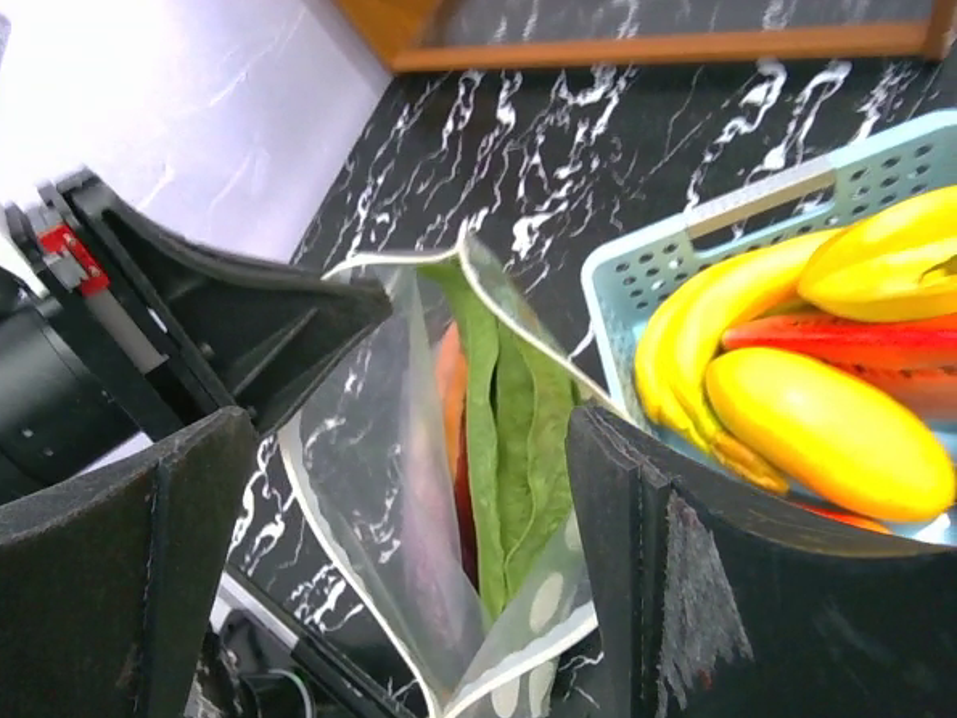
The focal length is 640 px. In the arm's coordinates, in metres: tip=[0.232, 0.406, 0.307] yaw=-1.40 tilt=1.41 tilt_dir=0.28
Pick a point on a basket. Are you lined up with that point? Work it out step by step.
Basket: at (909, 160)
Going straight down, the gripper lands at: (679, 575)
Offset right in the picture ≈ 0.167 m
Offset up in the picture ≈ 0.183 m
Picture right, in the arm's axes = (cos(yaw), sin(yaw)) = (cos(-1.40), sin(-1.40)) = (0.170, -0.985)
Picture up, in the arm's axes = (-sin(yaw), cos(yaw)) = (0.985, 0.170)
Move = offset right × picture right + offset up × picture up = 0.167 × (0.170, -0.985) + 0.183 × (0.985, 0.170) = (0.209, -0.133) m
New position = tip + move = (0.232, 0.406) + (0.209, -0.133) = (0.441, 0.273) m
Distance to move = √(0.209² + (-0.133)²) = 0.248 m
Lined up (within 0.02 m)? 0.248 ≥ 0.02, so no
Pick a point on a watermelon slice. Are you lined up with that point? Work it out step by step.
Watermelon slice: at (915, 345)
Going straight down, the gripper lands at: (679, 575)
Offset right in the picture ≈ 0.136 m
Offset up in the picture ≈ 0.078 m
Picture right, in the arm's axes = (cos(yaw), sin(yaw)) = (cos(-1.40), sin(-1.40)) = (0.170, -0.985)
Picture up, in the arm's axes = (-sin(yaw), cos(yaw)) = (0.985, 0.170)
Move = offset right × picture right + offset up × picture up = 0.136 × (0.170, -0.985) + 0.078 × (0.985, 0.170) = (0.100, -0.121) m
New position = tip + move = (0.232, 0.406) + (0.100, -0.121) = (0.332, 0.285) m
Distance to move = √(0.100² + (-0.121)²) = 0.157 m
Lined up (within 0.02 m)? 0.157 ≥ 0.02, so no
